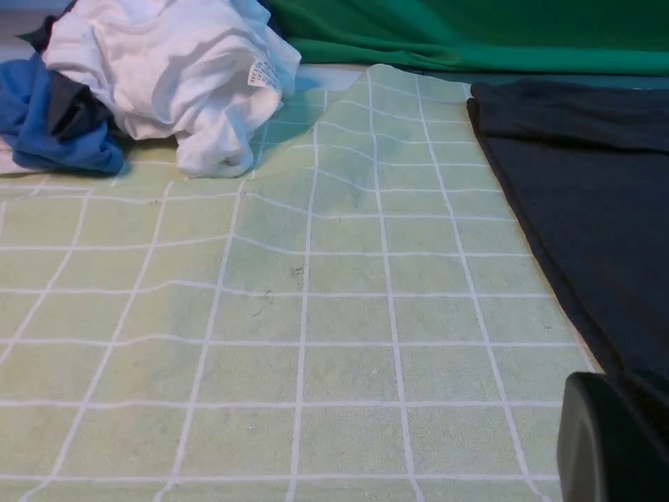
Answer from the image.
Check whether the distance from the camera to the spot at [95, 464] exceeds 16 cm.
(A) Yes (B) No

(A) Yes

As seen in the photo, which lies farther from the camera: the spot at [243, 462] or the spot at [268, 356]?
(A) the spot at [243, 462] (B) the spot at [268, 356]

(B) the spot at [268, 356]

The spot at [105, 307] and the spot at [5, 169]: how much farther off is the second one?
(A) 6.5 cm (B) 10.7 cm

(B) 10.7 cm

